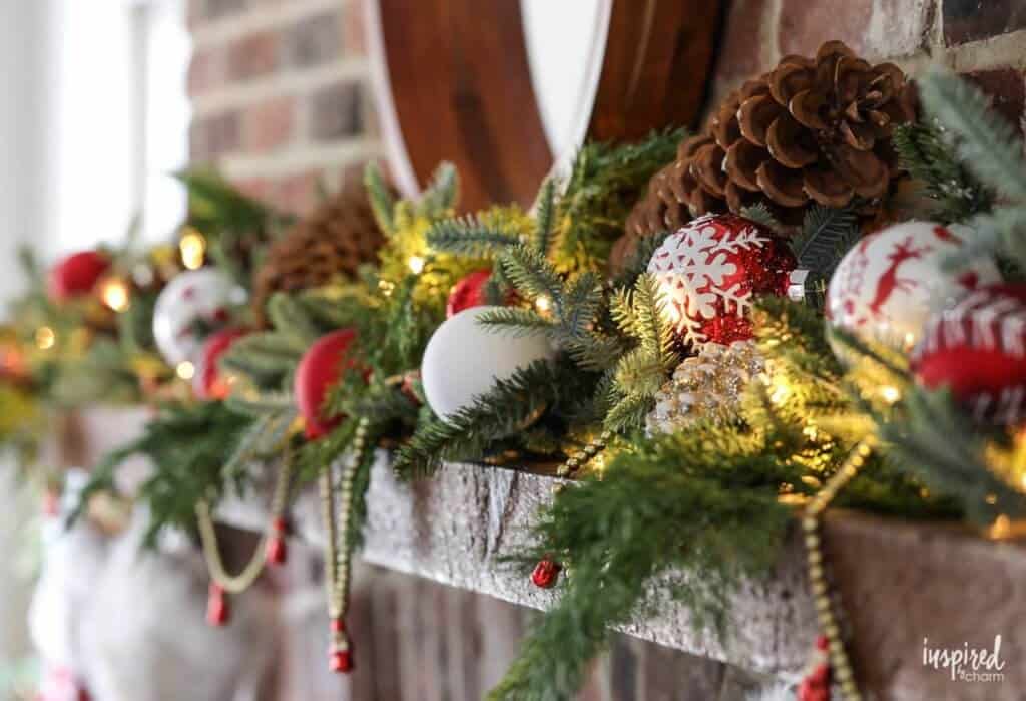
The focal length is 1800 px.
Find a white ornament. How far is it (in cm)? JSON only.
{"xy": [902, 281], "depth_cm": 86.1}
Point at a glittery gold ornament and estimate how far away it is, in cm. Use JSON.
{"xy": [706, 386], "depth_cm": 94.4}
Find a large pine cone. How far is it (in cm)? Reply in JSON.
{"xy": [788, 143], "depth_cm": 102.6}
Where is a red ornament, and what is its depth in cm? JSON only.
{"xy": [720, 276], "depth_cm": 97.4}
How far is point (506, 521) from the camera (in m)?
1.067
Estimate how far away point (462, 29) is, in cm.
151.9
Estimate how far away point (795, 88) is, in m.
1.024
